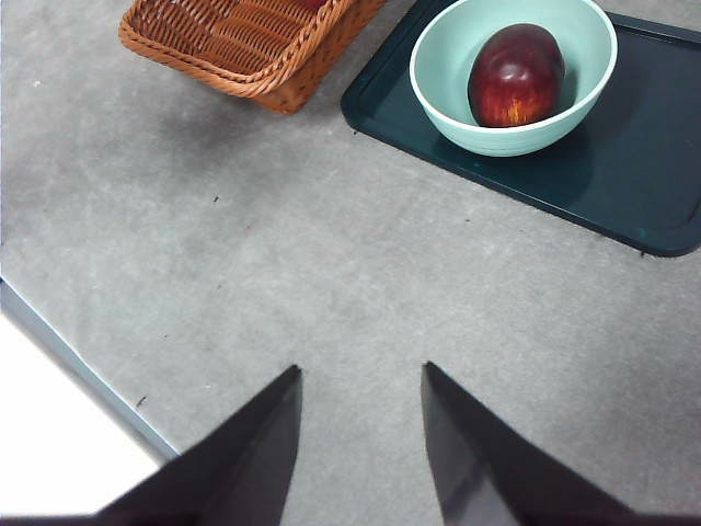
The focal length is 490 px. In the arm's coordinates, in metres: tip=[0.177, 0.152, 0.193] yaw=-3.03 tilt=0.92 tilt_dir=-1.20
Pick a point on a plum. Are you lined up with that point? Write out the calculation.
Plum: at (517, 76)
Where the gripper would land if lowered straight down: (457, 466)
Error right in the image ≈ 0.062 m
Error up in the image ≈ 0.205 m
Image right, in the arm's axes = (cos(yaw), sin(yaw)) = (cos(-3.03), sin(-3.03)) = (-0.994, -0.111)
Image up, in the arm's axes = (-sin(yaw), cos(yaw)) = (0.111, -0.994)
Move = error right × image right + error up × image up = 0.062 × (-0.994, -0.111) + 0.205 × (0.111, -0.994) = (-0.039, -0.211) m
Target = tip + move = (0.177, 0.152) + (-0.039, -0.211) = (0.138, -0.059) m
Length of the move = √((-0.039)² + (-0.211)²) = 0.215 m
Lined up (within 0.02 m)? 0.215 ≥ 0.02, so no
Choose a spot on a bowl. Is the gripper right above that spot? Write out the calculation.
Bowl: at (438, 59)
Where the gripper would land if lowered straight down: (457, 466)
Error right in the image ≈ 0.016 m (as if seen from straight overhead; perspective puts the point's pixel left of the landing spot)
Error up in the image ≈ 0.253 m
Image right, in the arm's axes = (cos(yaw), sin(yaw)) = (cos(-3.03), sin(-3.03)) = (-0.994, -0.111)
Image up, in the arm's axes = (-sin(yaw), cos(yaw)) = (0.111, -0.994)
Move = error right × image right + error up × image up = 0.016 × (-0.994, -0.111) + 0.253 × (0.111, -0.994) = (0.012, -0.253) m
Target = tip + move = (0.177, 0.152) + (0.012, -0.253) = (0.189, -0.101) m
Length of the move = √(0.012² + (-0.253)²) = 0.253 m
Lined up (within 0.02 m)? 0.253 ≥ 0.02, so no
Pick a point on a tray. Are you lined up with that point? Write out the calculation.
Tray: at (636, 166)
Where the gripper would land if lowered straight down: (457, 466)
Error right in the image ≈ 0.126 m
Error up in the image ≈ 0.170 m
Image right, in the arm's axes = (cos(yaw), sin(yaw)) = (cos(-3.03), sin(-3.03)) = (-0.994, -0.111)
Image up, in the arm's axes = (-sin(yaw), cos(yaw)) = (0.111, -0.994)
Move = error right × image right + error up × image up = 0.126 × (-0.994, -0.111) + 0.170 × (0.111, -0.994) = (-0.106, -0.183) m
Target = tip + move = (0.177, 0.152) + (-0.106, -0.183) = (0.071, -0.031) m
Length of the move = √((-0.106)² + (-0.183)²) = 0.211 m
Lined up (within 0.02 m)? 0.211 ≥ 0.02, so no
